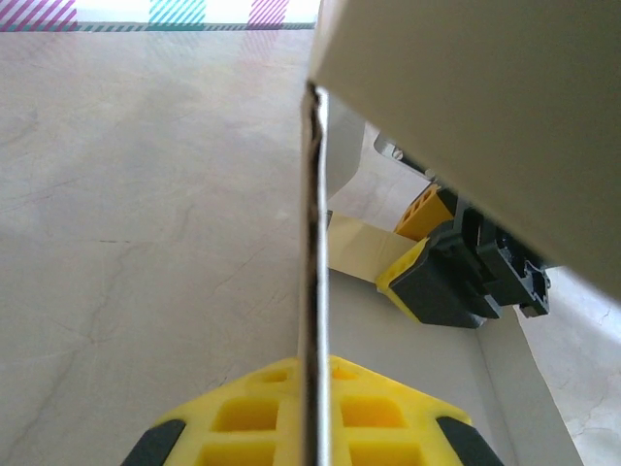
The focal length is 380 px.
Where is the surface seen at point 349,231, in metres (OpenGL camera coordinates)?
(0.031, 0.002, -0.268)

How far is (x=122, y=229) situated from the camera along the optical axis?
25.1cm

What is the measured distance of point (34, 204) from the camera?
23.8 cm

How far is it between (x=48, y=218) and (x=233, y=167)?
0.15 metres

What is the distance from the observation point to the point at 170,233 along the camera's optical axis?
26.3 cm

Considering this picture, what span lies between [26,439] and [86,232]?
0.391 feet

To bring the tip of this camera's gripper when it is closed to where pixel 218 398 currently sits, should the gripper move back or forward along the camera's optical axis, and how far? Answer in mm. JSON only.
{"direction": "back", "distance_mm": 22}

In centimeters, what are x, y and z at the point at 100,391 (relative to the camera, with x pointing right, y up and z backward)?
(-10.0, -7.7, -18.4)

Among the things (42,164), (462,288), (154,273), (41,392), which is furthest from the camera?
(42,164)

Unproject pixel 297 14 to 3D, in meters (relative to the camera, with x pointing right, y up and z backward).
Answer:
(-0.013, 0.389, -0.669)

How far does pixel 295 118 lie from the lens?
0.44m

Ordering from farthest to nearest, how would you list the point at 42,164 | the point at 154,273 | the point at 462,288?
the point at 42,164 → the point at 154,273 → the point at 462,288

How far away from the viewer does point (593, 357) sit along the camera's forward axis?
346 mm

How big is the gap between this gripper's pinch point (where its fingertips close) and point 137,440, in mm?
130

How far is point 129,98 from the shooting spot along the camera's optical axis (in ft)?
1.14

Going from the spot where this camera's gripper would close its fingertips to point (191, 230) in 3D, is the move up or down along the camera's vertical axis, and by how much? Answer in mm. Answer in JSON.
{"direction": "up", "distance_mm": 38}

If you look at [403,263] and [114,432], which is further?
[403,263]

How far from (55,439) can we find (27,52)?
0.33 metres

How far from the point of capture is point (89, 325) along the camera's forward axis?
0.664 feet

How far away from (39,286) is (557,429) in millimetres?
313

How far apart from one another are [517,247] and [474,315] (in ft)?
0.16

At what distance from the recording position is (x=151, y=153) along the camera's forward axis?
1.014ft

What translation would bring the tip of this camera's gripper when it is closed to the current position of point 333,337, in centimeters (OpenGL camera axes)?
(1.8, -3.4, -16.2)

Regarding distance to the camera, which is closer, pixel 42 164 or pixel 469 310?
pixel 469 310

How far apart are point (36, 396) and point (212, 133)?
254 mm

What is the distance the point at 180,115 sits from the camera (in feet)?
1.18
